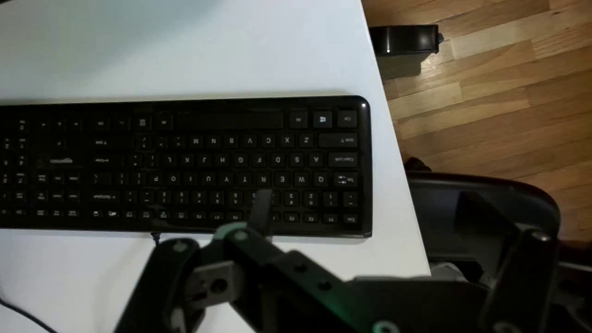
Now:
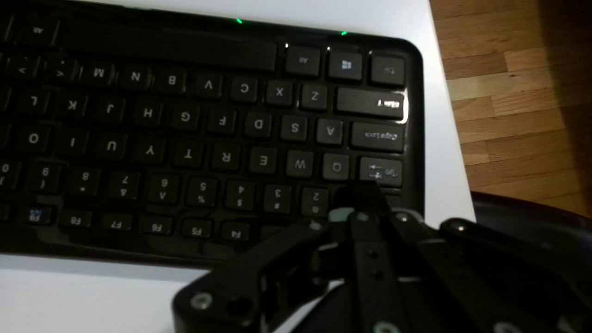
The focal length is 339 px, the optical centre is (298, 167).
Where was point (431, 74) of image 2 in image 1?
[378, 114]
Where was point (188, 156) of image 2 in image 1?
[244, 180]
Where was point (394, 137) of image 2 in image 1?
[352, 159]
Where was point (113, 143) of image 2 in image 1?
[208, 177]
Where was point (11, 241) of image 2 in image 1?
[173, 227]
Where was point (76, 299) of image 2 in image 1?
hidden
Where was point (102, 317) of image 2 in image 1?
hidden
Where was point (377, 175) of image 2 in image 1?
[343, 181]
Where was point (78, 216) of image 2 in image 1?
[199, 214]
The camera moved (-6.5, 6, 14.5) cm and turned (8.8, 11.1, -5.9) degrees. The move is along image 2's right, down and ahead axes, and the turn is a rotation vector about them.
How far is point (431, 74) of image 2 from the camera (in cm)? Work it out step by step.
Match in image 1: (378, 114)
Lens distortion: small
Without the rotation = (378, 114) rotated by (-8.8, -11.1, 5.9) degrees = (313, 172)
Disparity in x = 313 - 431 = -118 px
Pixels from centre = 313 - 298 = 15 px
Depth = (focal length × move right - pixels from centre × move ahead) / disparity = (339 × (-6.5) - 15 × 14.5) / (-118) = (-2203.5 - 217.5) / (-118) = -2421 / (-118) = 20.5 cm
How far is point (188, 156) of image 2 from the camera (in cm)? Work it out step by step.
Match in image 1: (244, 180)
Lens distortion: small
Without the rotation = (244, 180) rotated by (-8.8, -11.1, 5.9) degrees = (168, 225)
Disparity in y = 225 - 156 = 69 px
Pixels from centre = 225 - 167 = 58 px
Depth = (focal length × move down - pixels from centre × move ahead) / disparity = (339 × 6 - 58 × 14.5) / 69 = (2034 - 841) / 69 = 1193 / 69 = 17.3 cm
